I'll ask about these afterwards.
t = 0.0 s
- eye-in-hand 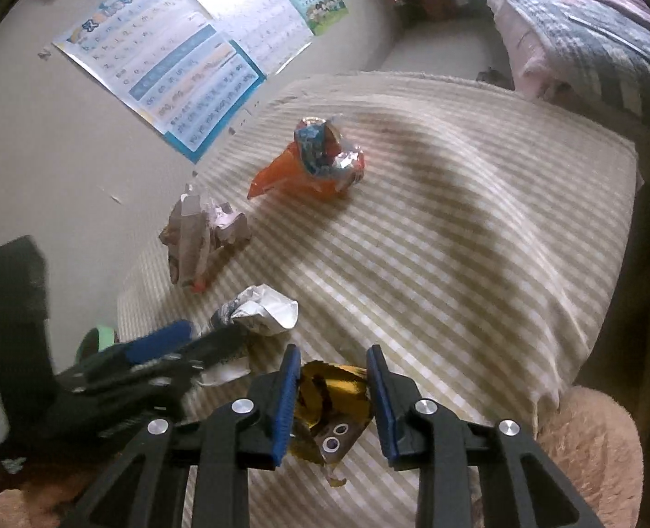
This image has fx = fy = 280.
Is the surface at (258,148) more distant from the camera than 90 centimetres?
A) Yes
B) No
B)
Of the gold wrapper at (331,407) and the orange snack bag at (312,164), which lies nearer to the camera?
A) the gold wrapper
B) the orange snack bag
A)
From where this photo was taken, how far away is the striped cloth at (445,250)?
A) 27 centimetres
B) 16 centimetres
B)
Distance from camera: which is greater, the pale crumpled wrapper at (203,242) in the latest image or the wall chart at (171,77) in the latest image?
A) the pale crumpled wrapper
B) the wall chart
B)
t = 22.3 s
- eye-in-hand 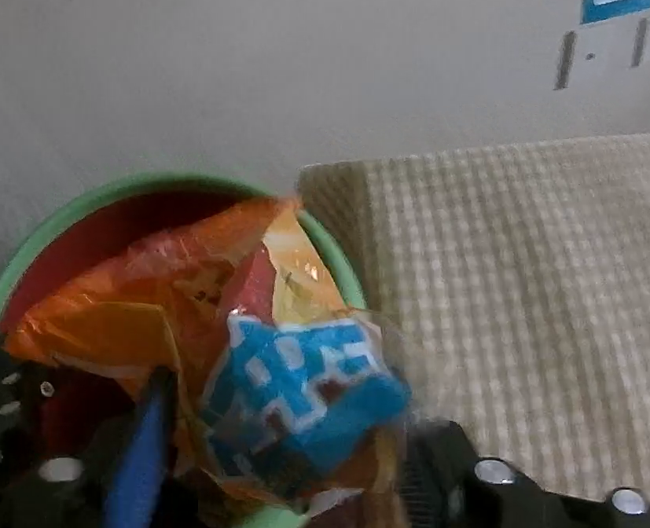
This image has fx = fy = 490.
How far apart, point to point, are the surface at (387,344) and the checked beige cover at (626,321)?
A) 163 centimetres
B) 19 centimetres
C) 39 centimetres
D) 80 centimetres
B)
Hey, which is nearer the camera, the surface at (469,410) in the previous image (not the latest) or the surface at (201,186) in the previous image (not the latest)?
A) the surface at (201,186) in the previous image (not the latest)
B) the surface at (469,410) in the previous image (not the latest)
B)
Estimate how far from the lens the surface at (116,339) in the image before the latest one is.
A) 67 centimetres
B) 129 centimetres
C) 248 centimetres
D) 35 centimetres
D)
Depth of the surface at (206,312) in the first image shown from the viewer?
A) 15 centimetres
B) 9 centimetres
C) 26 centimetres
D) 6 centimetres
C)
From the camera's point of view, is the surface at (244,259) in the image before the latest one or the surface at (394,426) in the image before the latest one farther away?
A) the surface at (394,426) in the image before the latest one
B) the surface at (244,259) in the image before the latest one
B)
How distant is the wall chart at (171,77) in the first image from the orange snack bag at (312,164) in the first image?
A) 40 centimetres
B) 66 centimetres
B)
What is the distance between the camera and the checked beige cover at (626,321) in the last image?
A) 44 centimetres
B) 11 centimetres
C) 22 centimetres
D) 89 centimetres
C)
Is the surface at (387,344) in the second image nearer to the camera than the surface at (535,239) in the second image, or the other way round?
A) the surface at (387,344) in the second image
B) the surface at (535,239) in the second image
A)
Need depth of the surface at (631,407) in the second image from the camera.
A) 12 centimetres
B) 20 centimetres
B)
